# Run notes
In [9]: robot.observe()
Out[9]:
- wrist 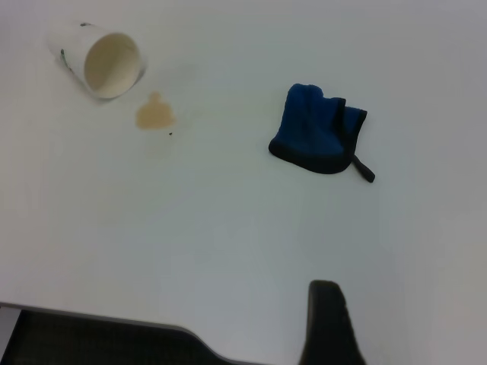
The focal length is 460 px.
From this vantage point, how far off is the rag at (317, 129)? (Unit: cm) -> Its depth is about 57.7 centimetres.
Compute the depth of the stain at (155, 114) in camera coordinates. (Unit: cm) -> It's roughly 62.0 centimetres from the lens.
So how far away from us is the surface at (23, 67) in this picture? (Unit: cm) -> The depth is 67.5 centimetres.
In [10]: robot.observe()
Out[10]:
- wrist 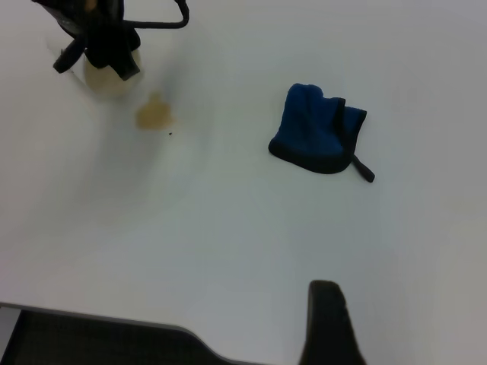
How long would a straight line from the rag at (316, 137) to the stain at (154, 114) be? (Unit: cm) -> It comes to 21.9 centimetres.
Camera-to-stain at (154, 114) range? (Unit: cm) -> Roughly 62.1 centimetres from the viewpoint.
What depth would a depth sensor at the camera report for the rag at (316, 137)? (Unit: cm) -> Roughly 57.0 centimetres from the viewpoint.
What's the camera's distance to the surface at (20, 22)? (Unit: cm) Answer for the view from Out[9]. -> Roughly 72.9 centimetres from the viewpoint.
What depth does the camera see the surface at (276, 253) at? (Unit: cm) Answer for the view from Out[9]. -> That's 50.8 centimetres.
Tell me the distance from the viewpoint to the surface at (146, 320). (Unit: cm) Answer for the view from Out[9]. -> Estimated at 47.4 centimetres.
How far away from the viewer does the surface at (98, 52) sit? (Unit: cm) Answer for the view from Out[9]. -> I'd say 61.4 centimetres.
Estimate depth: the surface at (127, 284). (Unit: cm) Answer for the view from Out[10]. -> Roughly 49.4 centimetres.
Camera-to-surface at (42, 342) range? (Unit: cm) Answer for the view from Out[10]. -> Close to 130.0 centimetres.
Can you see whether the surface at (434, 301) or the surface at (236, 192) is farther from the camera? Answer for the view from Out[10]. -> It's the surface at (236, 192).
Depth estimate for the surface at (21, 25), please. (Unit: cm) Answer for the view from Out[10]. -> It's 72.5 centimetres away.
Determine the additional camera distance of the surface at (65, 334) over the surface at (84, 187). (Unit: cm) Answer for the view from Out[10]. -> The gap is 74.4 centimetres.
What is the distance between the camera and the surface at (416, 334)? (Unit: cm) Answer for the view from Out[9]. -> Looks like 45.9 centimetres.
